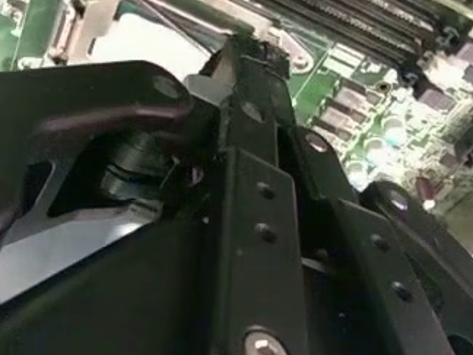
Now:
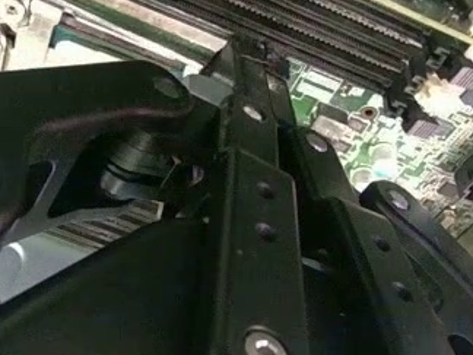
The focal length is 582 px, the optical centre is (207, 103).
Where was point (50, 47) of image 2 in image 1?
[114, 19]
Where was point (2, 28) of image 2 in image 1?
[72, 1]
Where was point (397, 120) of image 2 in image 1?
[409, 91]
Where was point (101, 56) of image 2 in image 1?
[159, 27]
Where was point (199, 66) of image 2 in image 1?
hidden
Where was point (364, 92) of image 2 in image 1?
[381, 68]
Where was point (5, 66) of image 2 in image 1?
[71, 35]
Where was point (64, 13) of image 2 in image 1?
out of view
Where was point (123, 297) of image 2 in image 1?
on the gripper
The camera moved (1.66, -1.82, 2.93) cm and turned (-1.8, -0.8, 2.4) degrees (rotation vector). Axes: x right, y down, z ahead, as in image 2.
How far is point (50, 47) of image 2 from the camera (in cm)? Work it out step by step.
In image 1: (114, 19)
Lens distortion: small
With the camera's turn undone = (114, 19) rotated by (1.8, 0.8, -2.4) degrees = (118, 4)
Disparity in x = 118 - 50 = 68 px
Pixels from centre = 118 - 207 = -89 px
Depth = (focal length · move right - pixels from centre · move ahead) / disparity = (582 · 1.66 - (-89) · 2.93) / 68 = (966.12 - (-260.77)) / 68 = 1226.89 / 68 = 18.0 cm
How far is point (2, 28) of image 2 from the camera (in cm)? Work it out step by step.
In image 1: (72, 1)
Lens distortion: small
With the camera's turn undone = (72, 1) rotated by (1.8, 0.8, -2.4) degrees = (75, -12)
Disparity in x = 75 - 2 = 73 px
Pixels from centre = 75 - 207 = -132 px
Depth = (focal length · move right - pixels from centre · move ahead) / disparity = (582 · 1.66 - (-132) · 2.93) / 73 = (966.12 - (-386.76)) / 73 = 1352.88 / 73 = 18.5 cm
